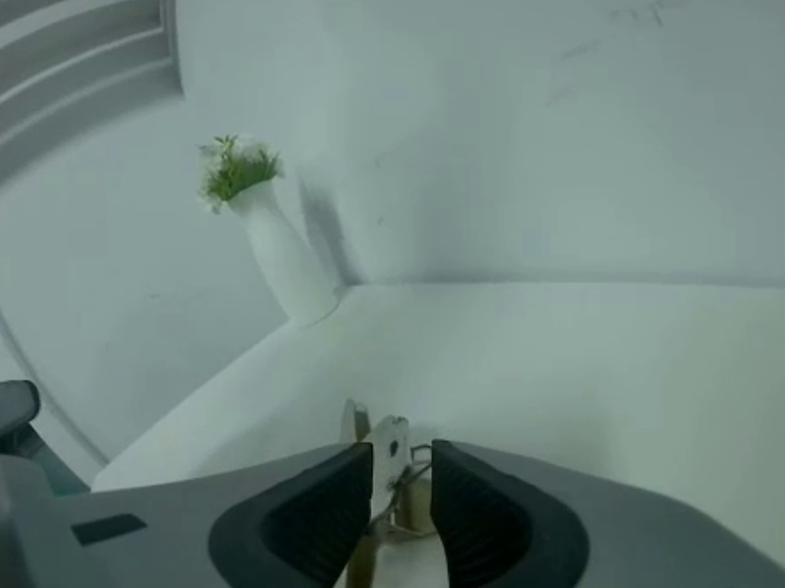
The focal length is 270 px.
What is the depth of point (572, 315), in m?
0.23
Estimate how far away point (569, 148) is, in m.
0.20
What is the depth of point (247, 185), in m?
0.32
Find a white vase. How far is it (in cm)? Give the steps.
Pixel: (292, 272)
Opposite edges: (260, 267), (304, 242)
Span in pixels = √((304 − 260)² + (267 − 242)²) = 51 px
Real span ≈ 7.7 cm
Distance from the camera = focal length × real span / span in pixels = 270 × 7.7 / 51 = 40.8 cm
